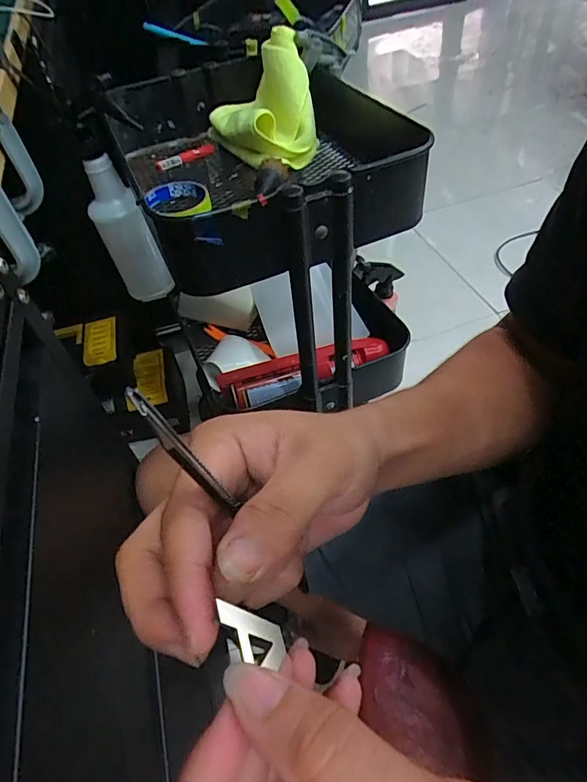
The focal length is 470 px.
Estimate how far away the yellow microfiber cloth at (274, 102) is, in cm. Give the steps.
Endpoints: (283, 25), (284, 165)
Real size ≈ 18.8 cm
Size in the image = √((284 - 283)² + (165 - 25)²) = 140 px
Depth = focal length × real size / size in the image = 470 × 18.8 / 140 = 63.1 cm
